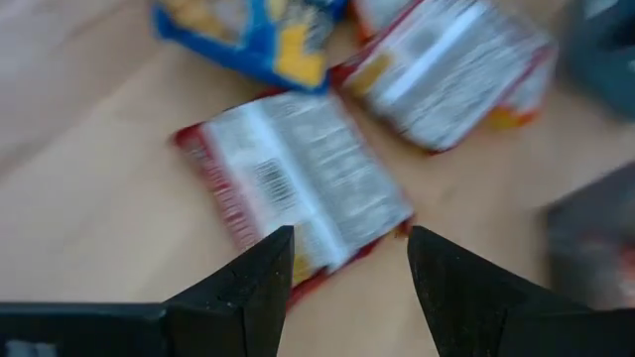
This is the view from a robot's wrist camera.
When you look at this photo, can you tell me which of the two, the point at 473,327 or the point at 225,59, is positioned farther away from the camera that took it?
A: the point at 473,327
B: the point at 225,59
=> B: the point at 225,59
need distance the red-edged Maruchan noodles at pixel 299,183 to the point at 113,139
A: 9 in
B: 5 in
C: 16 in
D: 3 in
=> B: 5 in
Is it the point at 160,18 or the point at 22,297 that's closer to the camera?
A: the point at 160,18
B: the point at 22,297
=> B: the point at 22,297
